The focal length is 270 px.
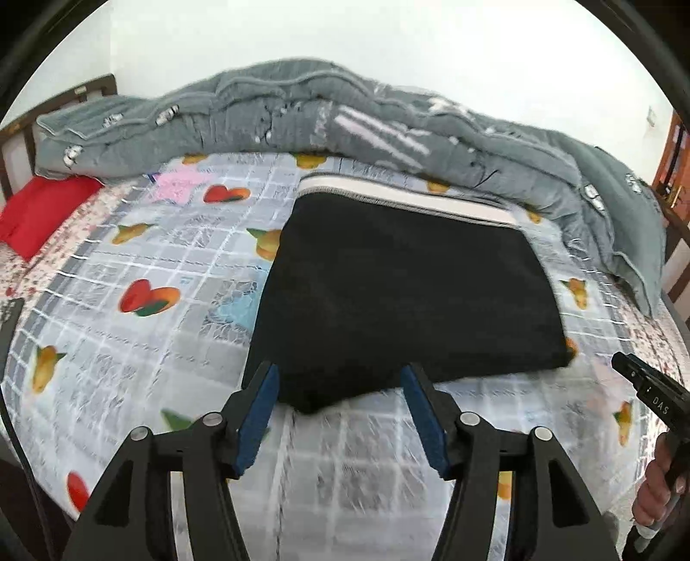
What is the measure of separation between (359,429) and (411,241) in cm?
19.3

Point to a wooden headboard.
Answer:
[29,147]

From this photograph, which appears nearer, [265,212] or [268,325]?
[268,325]

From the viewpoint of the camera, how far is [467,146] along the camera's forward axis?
1.302ft

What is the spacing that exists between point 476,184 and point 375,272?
14.41 inches

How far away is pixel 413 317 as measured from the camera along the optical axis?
21.3 centimetres

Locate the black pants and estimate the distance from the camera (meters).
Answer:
(401, 294), 0.227 meters

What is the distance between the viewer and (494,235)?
29.4 centimetres

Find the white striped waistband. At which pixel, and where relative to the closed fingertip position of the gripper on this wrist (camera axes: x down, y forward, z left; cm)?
(406,201), offset (-16.0, 18.5, -8.3)

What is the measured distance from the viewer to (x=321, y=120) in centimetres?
39.4

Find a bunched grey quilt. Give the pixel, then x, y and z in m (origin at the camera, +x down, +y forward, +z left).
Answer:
[302, 112], at (-0.347, 0.402, 0.071)

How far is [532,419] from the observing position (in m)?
0.18

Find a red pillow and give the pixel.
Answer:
(39, 212)

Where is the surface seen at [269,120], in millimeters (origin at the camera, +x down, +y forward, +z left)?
(-351, 421, 139)

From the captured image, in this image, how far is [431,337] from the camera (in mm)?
206

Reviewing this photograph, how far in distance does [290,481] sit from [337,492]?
33mm

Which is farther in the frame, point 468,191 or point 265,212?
point 468,191

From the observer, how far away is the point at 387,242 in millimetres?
268

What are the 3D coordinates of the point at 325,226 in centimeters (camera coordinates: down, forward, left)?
(-7.9, 28.0, 1.6)

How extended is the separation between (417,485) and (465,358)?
0.365 feet

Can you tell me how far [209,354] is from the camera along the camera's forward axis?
0.663ft

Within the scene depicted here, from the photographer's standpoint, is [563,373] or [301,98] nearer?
[563,373]
